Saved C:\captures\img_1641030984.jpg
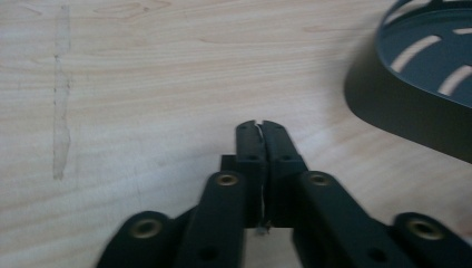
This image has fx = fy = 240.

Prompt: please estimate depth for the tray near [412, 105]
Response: 143 mm

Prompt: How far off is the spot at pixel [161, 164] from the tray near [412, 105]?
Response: 152 mm

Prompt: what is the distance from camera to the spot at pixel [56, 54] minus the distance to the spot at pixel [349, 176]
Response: 23 mm

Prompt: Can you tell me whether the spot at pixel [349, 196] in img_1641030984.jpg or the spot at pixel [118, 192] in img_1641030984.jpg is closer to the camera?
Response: the spot at pixel [349, 196] in img_1641030984.jpg

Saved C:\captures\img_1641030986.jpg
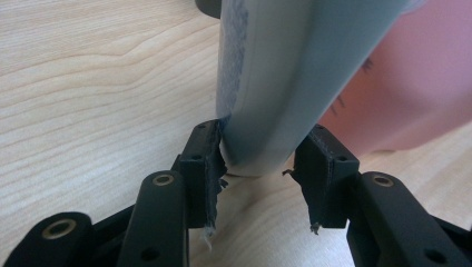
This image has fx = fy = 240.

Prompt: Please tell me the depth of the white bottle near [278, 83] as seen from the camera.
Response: 56 mm

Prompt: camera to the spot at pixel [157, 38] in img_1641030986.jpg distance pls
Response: 167 mm

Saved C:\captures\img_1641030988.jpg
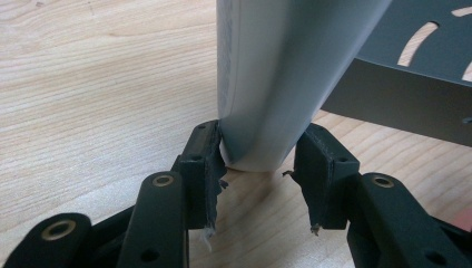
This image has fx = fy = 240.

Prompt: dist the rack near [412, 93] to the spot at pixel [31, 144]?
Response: 187 mm

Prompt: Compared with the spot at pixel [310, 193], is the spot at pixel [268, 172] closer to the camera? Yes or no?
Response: no

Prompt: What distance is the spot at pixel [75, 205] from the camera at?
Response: 108 mm

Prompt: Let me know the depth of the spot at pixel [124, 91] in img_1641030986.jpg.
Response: 144 mm

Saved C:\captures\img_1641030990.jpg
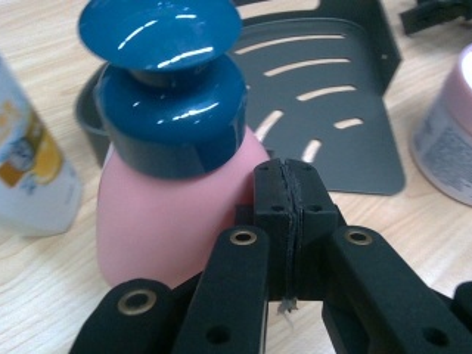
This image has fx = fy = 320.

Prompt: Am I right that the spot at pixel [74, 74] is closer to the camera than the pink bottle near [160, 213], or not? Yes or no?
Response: no

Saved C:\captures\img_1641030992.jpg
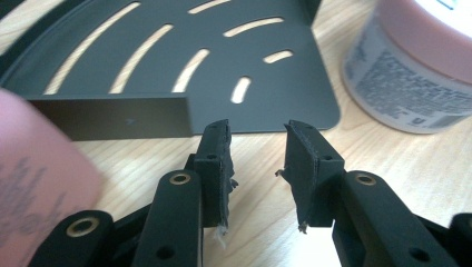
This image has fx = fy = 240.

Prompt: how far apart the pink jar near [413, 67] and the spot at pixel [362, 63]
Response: 33 mm

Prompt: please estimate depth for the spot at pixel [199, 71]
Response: 175 mm

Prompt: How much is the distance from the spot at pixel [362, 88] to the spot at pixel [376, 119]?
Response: 25 mm

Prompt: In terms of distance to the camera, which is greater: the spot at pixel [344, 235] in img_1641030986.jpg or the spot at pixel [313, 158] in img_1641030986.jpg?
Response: the spot at pixel [344, 235] in img_1641030986.jpg

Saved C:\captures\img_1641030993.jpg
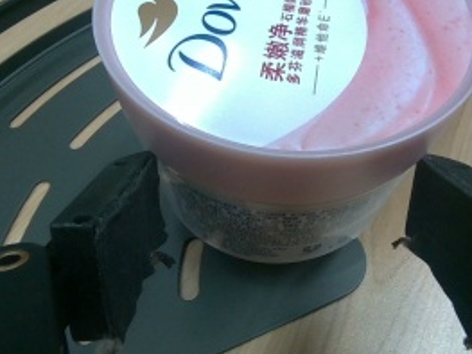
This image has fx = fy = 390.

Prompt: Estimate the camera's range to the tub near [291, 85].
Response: 73 mm

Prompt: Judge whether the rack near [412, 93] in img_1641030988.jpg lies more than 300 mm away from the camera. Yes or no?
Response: no

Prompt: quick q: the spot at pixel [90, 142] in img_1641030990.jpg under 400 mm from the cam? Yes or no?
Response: yes

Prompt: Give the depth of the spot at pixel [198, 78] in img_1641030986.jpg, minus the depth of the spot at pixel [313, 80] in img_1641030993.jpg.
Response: 81 mm

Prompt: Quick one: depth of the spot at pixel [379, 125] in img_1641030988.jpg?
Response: 138 mm

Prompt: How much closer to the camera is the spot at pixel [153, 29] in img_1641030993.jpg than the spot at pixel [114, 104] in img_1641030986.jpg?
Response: 59 mm

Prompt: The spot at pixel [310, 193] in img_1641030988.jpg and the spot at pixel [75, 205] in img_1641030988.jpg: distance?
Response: 102 mm

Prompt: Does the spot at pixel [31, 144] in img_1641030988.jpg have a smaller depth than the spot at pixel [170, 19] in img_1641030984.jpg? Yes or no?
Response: yes

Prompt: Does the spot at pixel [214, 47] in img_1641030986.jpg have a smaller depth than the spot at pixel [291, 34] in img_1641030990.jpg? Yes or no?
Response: yes

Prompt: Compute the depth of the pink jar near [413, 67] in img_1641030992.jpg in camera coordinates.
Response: 129 mm

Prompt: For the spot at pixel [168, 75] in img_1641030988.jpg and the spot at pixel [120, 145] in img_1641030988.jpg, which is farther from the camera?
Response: the spot at pixel [168, 75] in img_1641030988.jpg

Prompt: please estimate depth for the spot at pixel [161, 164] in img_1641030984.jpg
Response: 138 mm

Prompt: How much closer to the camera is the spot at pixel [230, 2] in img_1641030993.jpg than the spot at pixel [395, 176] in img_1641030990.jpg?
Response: 143 mm

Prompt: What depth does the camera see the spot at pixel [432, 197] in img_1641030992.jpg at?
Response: 144 mm

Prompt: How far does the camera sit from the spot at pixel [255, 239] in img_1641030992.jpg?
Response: 125 mm

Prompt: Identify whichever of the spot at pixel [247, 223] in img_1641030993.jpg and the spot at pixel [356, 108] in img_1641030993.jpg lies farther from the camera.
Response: the spot at pixel [247, 223] in img_1641030993.jpg

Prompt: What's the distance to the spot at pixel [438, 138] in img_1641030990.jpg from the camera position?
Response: 206 mm

